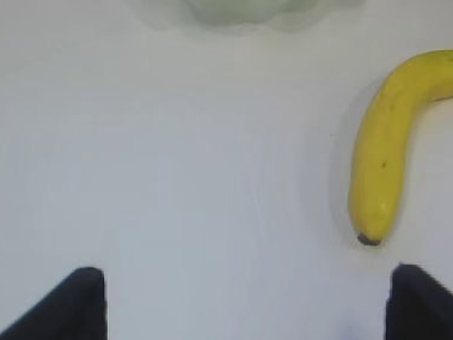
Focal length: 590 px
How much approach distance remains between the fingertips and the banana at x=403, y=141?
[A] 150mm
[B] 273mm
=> B
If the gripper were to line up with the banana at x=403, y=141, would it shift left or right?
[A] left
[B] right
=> B
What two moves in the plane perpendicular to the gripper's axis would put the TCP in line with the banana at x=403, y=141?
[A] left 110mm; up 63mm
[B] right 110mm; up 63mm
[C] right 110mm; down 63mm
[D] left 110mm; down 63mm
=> C
